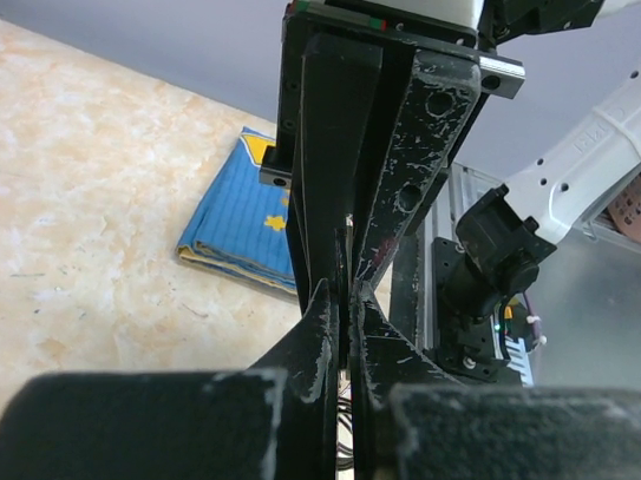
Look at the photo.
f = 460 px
### Which sits in front relative to the camera, pixel [379, 140] or pixel [84, 215]?
pixel [379, 140]

### depth check: pixel [367, 58] beyond pixel [496, 145]? True or false?
false

### how far away is pixel [141, 84] from the camera in this shot
[m]
roughly 0.647 m

### Let me check the distance from pixel [379, 140] to pixel [496, 145]. [m]
roughly 0.651 m

